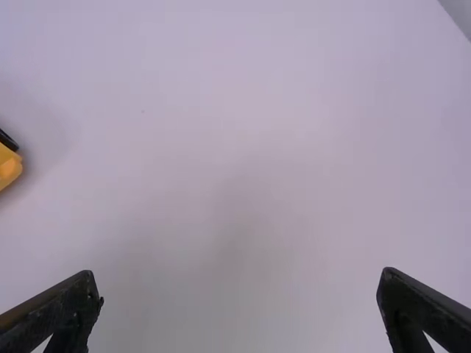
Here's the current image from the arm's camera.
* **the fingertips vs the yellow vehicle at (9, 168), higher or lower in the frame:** lower
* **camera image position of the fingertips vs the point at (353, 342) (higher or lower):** higher
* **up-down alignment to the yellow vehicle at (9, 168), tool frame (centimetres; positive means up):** 1.7
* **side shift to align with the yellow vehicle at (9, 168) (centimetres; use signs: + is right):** -11.1
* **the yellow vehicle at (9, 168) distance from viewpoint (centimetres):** 13.8
